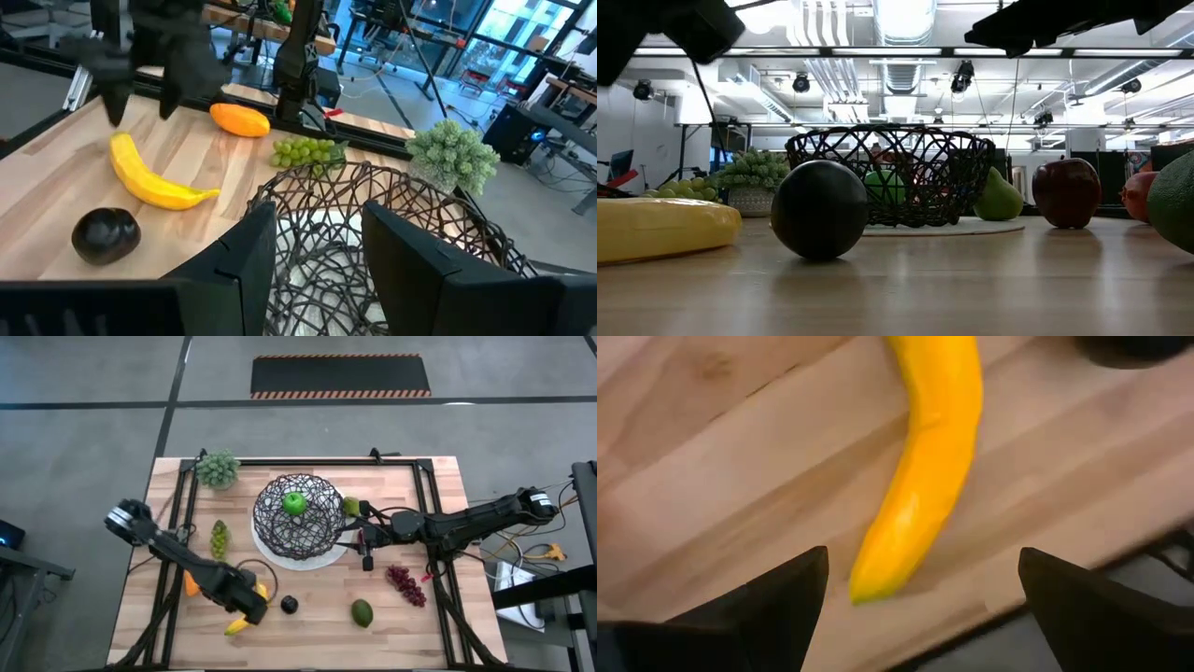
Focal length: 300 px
The distance separating the yellow banana at (923,466) from the fingertips is 0.048 metres.
